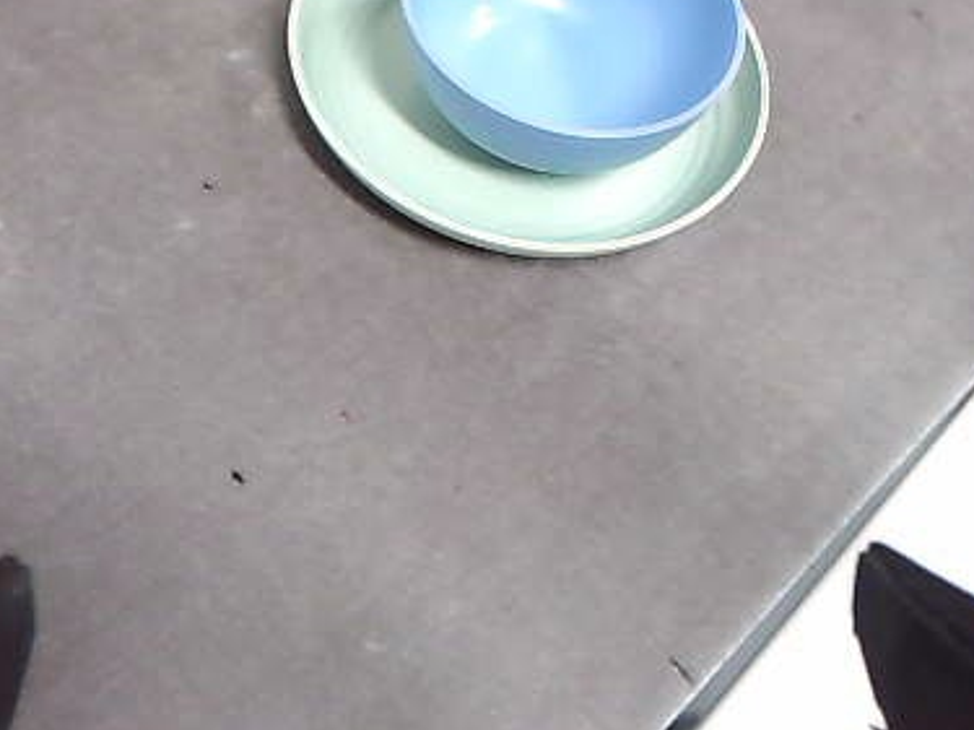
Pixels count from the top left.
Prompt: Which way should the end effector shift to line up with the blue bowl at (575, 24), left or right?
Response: To reach the blue bowl at (575, 24), the hand has to go right.

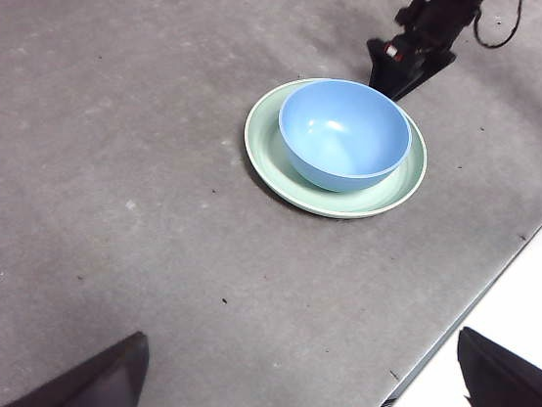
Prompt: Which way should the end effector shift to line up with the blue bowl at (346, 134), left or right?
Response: To reach the blue bowl at (346, 134), the hand has to go right.

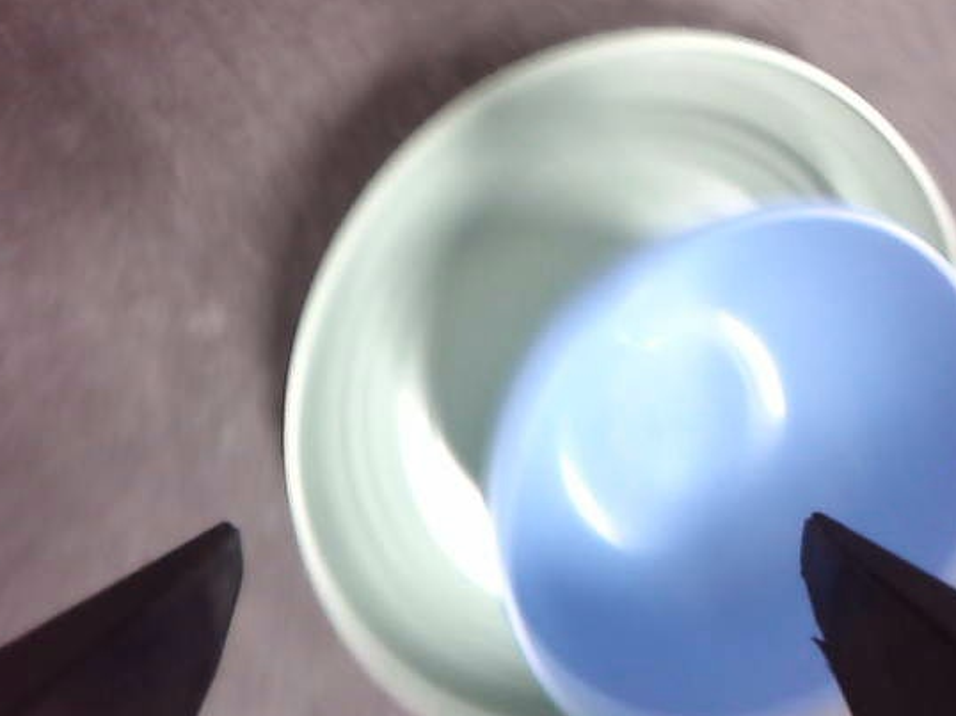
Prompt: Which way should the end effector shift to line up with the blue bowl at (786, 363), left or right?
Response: To reach the blue bowl at (786, 363), the hand has to go right.

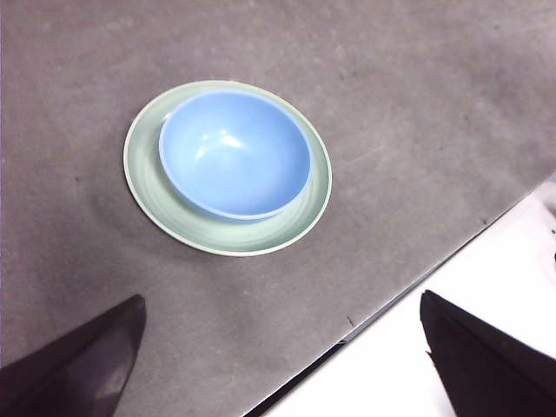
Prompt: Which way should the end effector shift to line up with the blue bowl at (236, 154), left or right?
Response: To reach the blue bowl at (236, 154), the hand has to go left.

